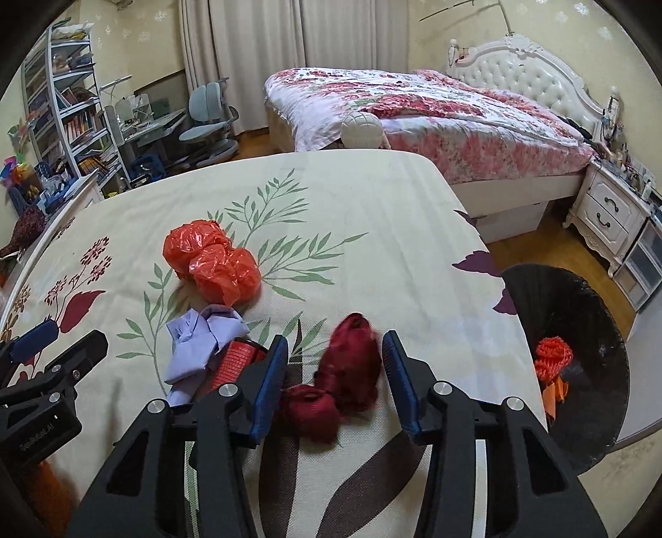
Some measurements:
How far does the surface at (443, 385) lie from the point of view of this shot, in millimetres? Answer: 75 mm
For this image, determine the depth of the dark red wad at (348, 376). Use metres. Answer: 0.104 m
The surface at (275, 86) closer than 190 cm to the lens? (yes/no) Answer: Yes
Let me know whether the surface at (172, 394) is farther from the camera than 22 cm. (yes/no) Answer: No
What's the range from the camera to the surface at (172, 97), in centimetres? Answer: 174.4 cm
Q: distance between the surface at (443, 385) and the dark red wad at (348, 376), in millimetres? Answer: 43 mm
